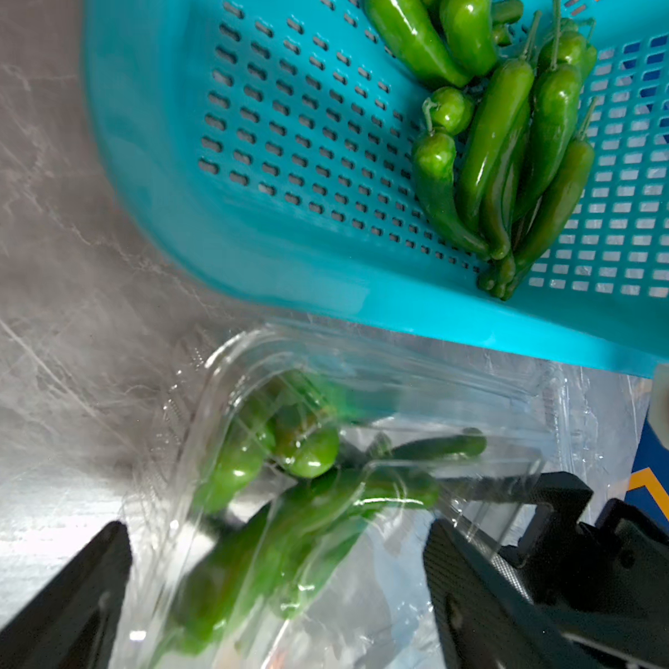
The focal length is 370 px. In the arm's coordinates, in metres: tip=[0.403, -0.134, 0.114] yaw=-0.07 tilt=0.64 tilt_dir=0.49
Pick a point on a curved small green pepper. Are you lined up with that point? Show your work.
Curved small green pepper: pixel (417, 57)
Where the gripper would land if lowered vertically: (172, 417)
Gap right in the image ≈ 0.127 m
Gap up in the image ≈ 0.165 m
Image right, in the arm's axes = (cos(yaw), sin(yaw)) = (cos(-0.07), sin(-0.07)) = (0.998, -0.070)
Image up, in the arm's axes = (-sin(yaw), cos(yaw)) = (0.070, 0.998)
Move = gap right × image right + gap up × image up = 0.127 × (0.998, -0.070) + 0.165 × (0.070, 0.998) = (0.138, 0.156) m
Target = tip + move = (0.403, -0.134) + (0.138, 0.156) = (0.541, 0.022) m
Length of the move = √(0.138² + 0.156²) = 0.208 m
Lined up (within 0.02 m)? 0.208 ≥ 0.02, so no
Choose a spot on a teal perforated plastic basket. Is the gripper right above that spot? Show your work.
Teal perforated plastic basket: pixel (254, 103)
Where the gripper would land if lowered vertically: (172, 417)
Gap right in the image ≈ 0.042 m
Gap up in the image ≈ 0.134 m
Image right, in the arm's axes = (cos(yaw), sin(yaw)) = (cos(-0.07), sin(-0.07)) = (0.998, -0.070)
Image up, in the arm's axes = (-sin(yaw), cos(yaw)) = (0.070, 0.998)
Move = gap right × image right + gap up × image up = 0.042 × (0.998, -0.070) + 0.134 × (0.070, 0.998) = (0.051, 0.131) m
Target = tip + move = (0.403, -0.134) + (0.051, 0.131) = (0.454, -0.003) m
Length of the move = √(0.051² + 0.131²) = 0.141 m
Lined up (within 0.02 m)? 0.141 ≥ 0.02, so no
